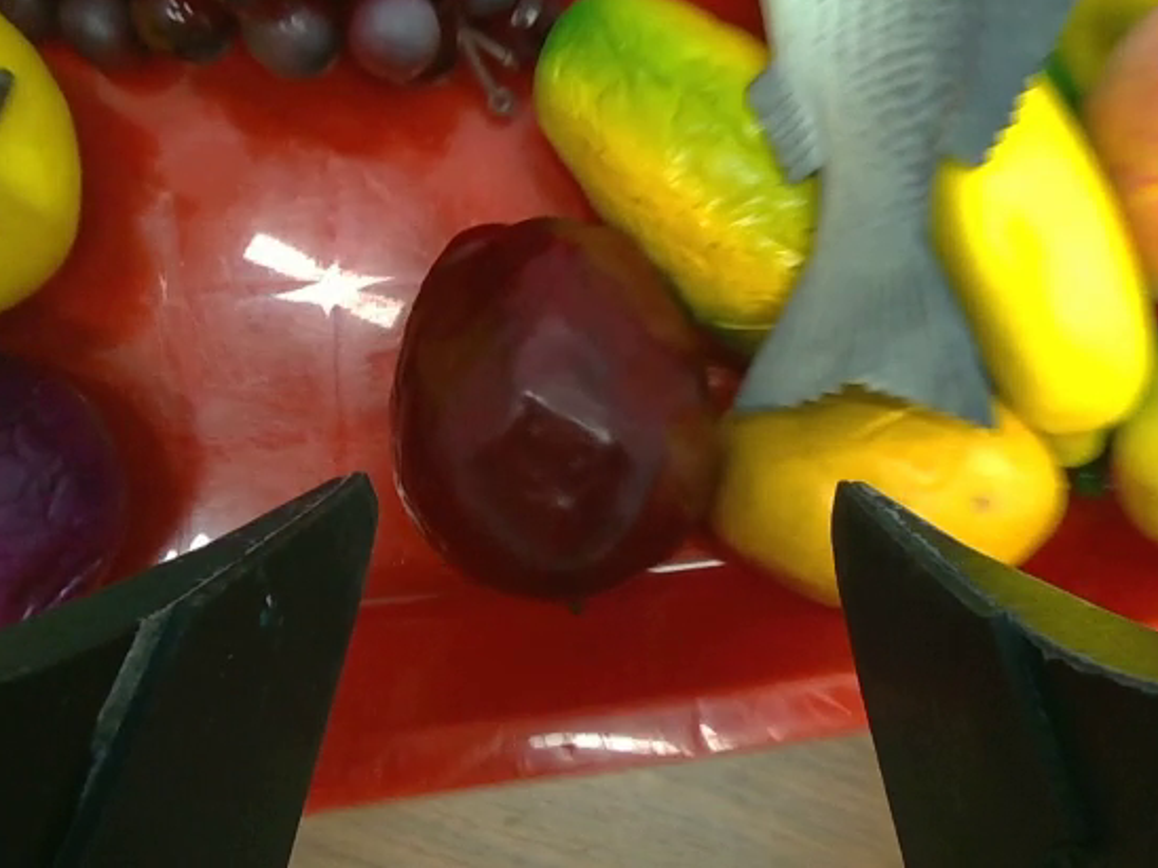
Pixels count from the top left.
distance from camera to the food located at (x=554, y=423), in mm? Digits only.
164

For the food located at (x=554, y=423), is its width over 40 mm?
Yes.

